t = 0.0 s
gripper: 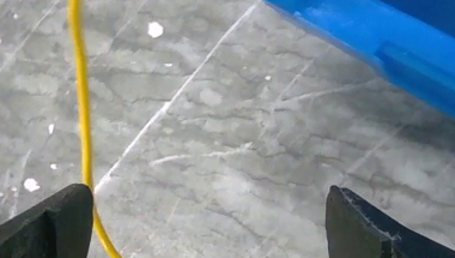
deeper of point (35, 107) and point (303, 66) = point (35, 107)
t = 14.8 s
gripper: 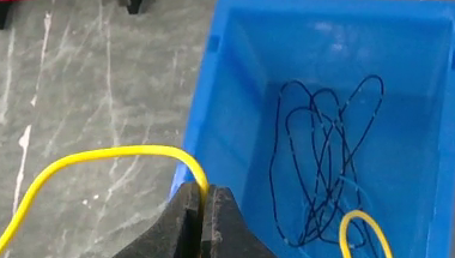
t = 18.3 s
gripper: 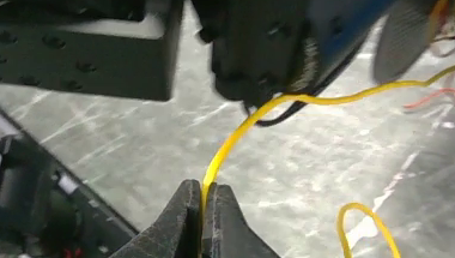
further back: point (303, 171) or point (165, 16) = point (303, 171)
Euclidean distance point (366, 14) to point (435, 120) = 36.0 cm
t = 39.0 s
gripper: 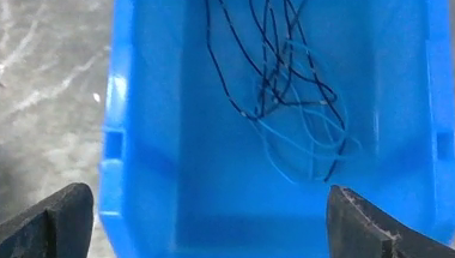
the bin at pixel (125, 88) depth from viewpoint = 23.4 cm
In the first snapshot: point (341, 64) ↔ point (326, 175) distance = 4.4 cm
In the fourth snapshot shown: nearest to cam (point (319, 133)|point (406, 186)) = point (406, 186)
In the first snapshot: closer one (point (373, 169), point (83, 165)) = point (373, 169)
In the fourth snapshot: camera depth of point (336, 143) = 31.8 cm
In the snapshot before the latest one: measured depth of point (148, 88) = 16.3 cm
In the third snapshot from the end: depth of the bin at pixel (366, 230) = 36.6 cm
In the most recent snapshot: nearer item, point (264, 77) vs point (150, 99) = point (150, 99)
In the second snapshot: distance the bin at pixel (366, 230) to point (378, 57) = 12.1 cm
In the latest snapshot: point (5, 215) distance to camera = 34.2 cm
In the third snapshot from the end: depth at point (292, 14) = 31.9 cm
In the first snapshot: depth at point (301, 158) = 20.7 cm
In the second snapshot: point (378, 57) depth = 34.3 cm
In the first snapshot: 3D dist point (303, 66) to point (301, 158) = 3.6 cm
